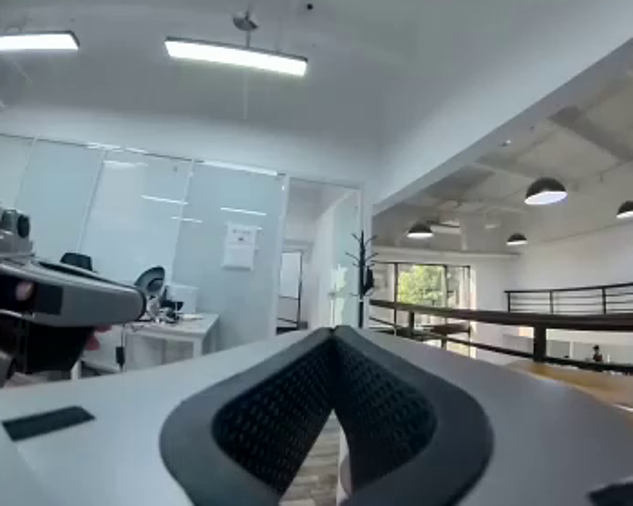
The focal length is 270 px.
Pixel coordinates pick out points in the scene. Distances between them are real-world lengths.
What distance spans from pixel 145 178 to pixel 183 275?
1.16 meters

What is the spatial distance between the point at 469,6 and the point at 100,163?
159.32 inches

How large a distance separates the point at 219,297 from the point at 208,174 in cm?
133.5

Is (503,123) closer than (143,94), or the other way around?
(503,123)

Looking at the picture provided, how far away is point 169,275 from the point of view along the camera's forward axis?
2.71 meters

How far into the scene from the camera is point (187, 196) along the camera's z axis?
9.229 ft

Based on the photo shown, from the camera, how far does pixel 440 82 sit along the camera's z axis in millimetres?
1952

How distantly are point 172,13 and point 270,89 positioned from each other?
144.8 cm

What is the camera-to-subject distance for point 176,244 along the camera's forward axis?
275.5cm

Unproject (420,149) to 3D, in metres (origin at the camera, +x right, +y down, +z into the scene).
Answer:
(0.973, -0.954, 2.315)

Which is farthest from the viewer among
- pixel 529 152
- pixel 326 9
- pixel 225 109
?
pixel 529 152

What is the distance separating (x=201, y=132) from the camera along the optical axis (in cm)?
287.5

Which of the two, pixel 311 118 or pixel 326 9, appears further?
pixel 311 118

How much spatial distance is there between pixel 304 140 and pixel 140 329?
2.59 m

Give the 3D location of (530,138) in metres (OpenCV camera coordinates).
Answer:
(3.697, -1.849, 3.626)

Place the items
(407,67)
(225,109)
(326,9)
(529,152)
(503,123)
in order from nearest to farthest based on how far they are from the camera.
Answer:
(503,123) < (326,9) < (407,67) < (225,109) < (529,152)

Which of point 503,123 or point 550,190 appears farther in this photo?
point 550,190

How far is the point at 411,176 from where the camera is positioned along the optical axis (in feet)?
8.05

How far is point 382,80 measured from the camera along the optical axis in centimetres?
288.4

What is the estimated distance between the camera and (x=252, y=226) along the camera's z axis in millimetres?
2950

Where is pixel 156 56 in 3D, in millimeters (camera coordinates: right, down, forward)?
(-2032, -2290, 2578)

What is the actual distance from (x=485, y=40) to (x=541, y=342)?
6.635ft

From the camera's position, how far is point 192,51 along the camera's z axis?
1725 millimetres
